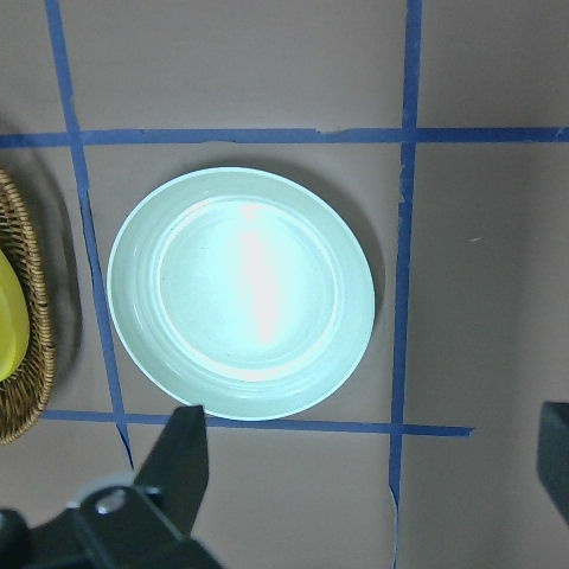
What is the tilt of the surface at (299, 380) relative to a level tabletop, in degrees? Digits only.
27

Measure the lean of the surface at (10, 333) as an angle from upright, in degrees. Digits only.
25

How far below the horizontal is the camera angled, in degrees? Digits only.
68

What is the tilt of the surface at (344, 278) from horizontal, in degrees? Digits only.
23

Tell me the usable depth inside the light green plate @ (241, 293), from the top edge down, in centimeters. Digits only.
1.9

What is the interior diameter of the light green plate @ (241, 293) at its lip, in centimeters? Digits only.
18.6

